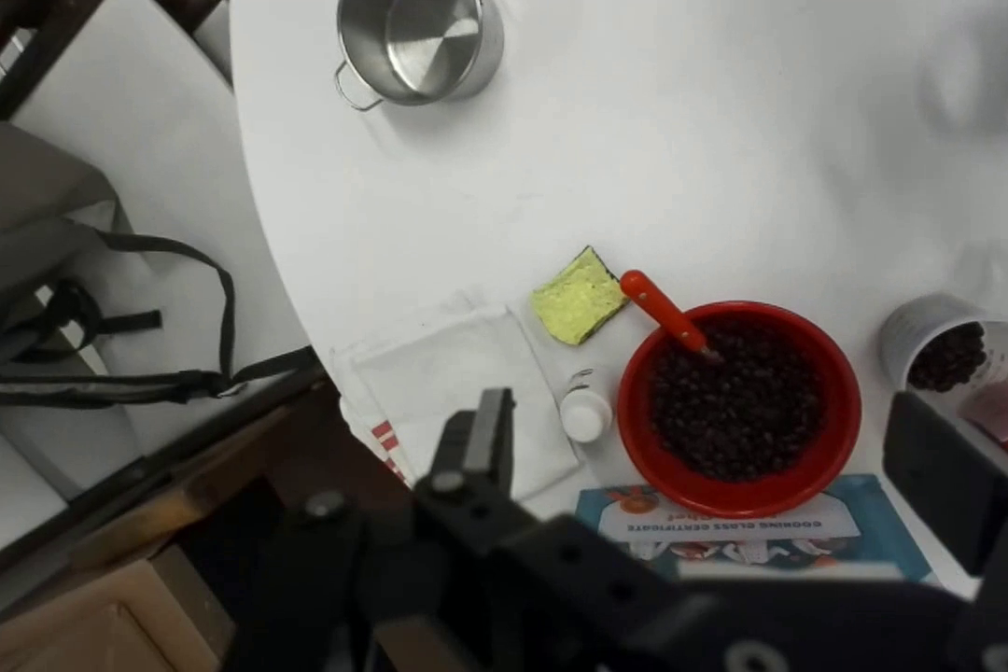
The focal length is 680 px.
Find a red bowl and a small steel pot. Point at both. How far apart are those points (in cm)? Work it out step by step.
Red bowl: at (760, 497), depth: about 47.9 cm
Small steel pot: at (424, 45), depth: about 49.4 cm
Offset in the image plane: about 40.2 cm
Depth offset = 49.4 - 47.9 = 1.5 cm
Straight-line distance = sqrt(offset in the image plane^2 + depth offset^2) = sqrt(40.2^2 + 1.5^2) = 40.2 cm
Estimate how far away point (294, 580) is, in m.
0.092
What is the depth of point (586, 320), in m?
0.496
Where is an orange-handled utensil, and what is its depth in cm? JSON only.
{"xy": [644, 292], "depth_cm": 40.9}
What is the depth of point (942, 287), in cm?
47.0
